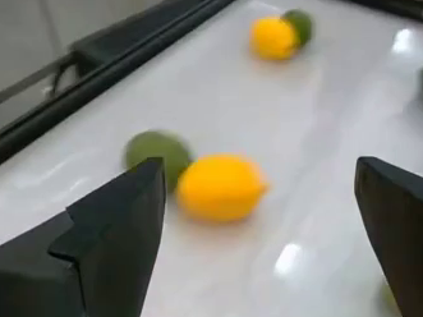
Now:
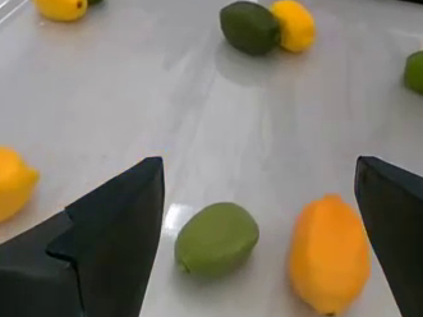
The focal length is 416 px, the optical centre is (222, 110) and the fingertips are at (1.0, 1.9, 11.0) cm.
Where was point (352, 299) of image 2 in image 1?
out of view
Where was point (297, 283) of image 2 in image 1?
out of view
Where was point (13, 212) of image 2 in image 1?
[246, 214]
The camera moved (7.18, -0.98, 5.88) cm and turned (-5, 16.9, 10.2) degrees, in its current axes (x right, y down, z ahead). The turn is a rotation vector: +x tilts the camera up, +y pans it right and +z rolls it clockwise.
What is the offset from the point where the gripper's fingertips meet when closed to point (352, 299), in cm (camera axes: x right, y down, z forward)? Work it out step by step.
Match in image 1: out of view, so can't triangulate
Depth by eye: about 24.5 cm
Right of the camera: about 7.7 cm
Down from the camera: about 11.3 cm
Offset = (right, down, depth) - fingertips = (7.7, 11.3, 24.5) - (1.0, 1.9, 11.0) = (6.7, 9.4, 13.5) cm
If I closed now, would that point be between the fingertips? no
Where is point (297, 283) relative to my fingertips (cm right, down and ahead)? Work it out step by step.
Match in image 1: out of view, so can't triangulate
Depth by eye: about 25.4 cm
Right of the camera = (x - centre x) * depth / focal length = (297 - 222) * 25.4 / 416 = 4.6 cm
Down from the camera = (y - centre y) * depth / focal length = (283 - 110) * 25.4 / 416 = 10.6 cm
Offset = (right, down, depth) - fingertips = (4.6, 10.6, 25.4) - (1.0, 1.9, 11.0) = (3.6, 8.7, 14.4) cm
If I closed now, would that point be between the fingertips? no
